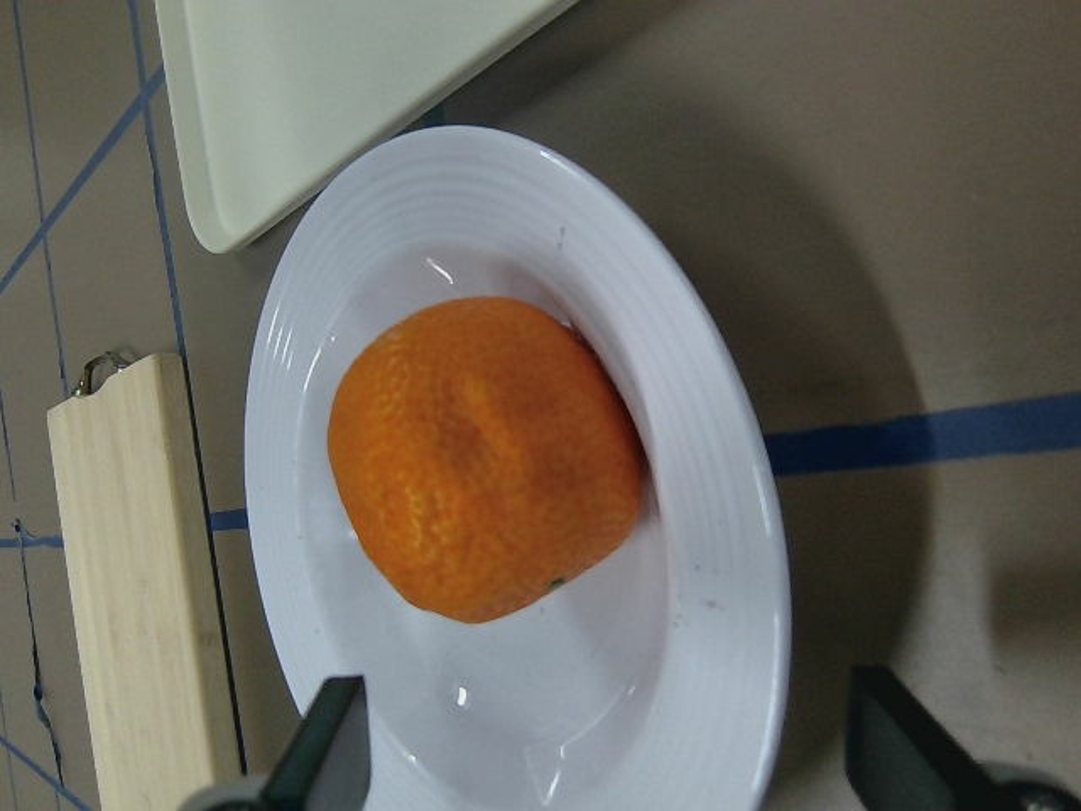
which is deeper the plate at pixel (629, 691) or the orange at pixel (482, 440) The plate sits farther back.
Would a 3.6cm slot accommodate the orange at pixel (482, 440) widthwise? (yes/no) No
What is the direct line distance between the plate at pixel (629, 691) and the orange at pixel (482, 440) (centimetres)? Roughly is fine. approx 8cm
